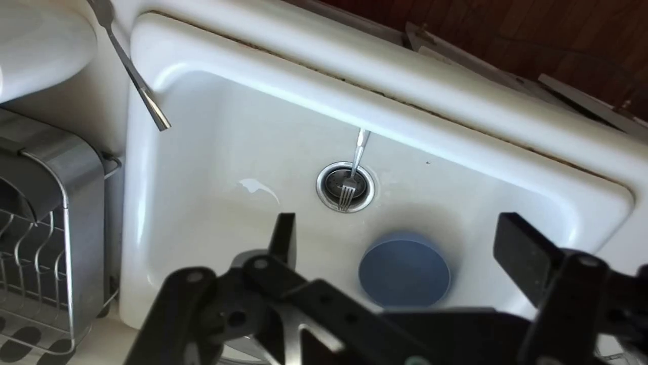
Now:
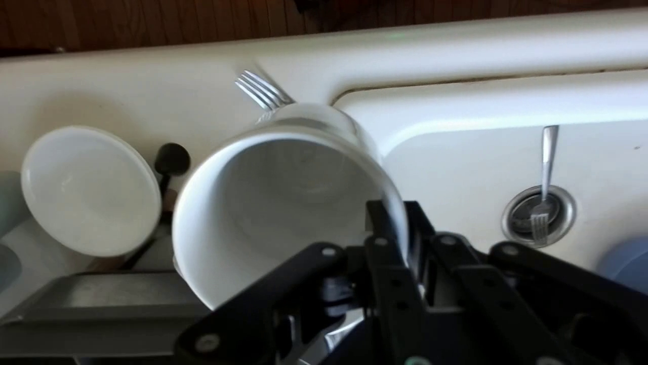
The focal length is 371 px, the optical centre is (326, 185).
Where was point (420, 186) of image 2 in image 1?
[256, 124]
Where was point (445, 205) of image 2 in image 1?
[273, 147]
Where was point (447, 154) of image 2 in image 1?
[283, 106]
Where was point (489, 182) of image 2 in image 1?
[312, 143]
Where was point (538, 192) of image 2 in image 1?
[351, 168]
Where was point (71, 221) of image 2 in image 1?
out of view
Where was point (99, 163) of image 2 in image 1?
out of view
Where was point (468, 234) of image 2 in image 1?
[287, 179]
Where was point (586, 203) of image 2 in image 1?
[383, 191]
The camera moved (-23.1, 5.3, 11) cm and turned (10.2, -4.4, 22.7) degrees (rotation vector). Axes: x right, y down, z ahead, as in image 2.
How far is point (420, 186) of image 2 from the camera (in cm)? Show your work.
Same point in image 1: (256, 124)
Lens distortion: small
With the camera's turn undone = (256, 124) rotated by (-10.2, 4.4, -22.7) degrees = (280, 215)
Disparity in x = 280 - 420 = -140 px
Pixels from centre = 280 - 326 = -46 px
Depth = (focal length * move right - pixels from centre * move ahead) / disparity = (371 * (-23.1) - (-46) * 11) / (-140) = (-8570.1 - (-506)) / (-140) = -8064.1 / (-140) = 57.6 cm
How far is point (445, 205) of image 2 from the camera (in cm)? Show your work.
Same point in image 1: (273, 147)
Lens distortion: small
With the camera's turn undone = (273, 147) rotated by (-10.2, 4.4, -22.7) degrees = (304, 229)
Disparity in x = 304 - 445 = -141 px
Pixels from centre = 304 - 326 = -22 px
Depth = (focal length * move right - pixels from centre * move ahead) / disparity = (371 * (-23.1) - (-22) * 11) / (-141) = (-8570.1 - (-242)) / (-141) = -8328.1 / (-141) = 59.1 cm
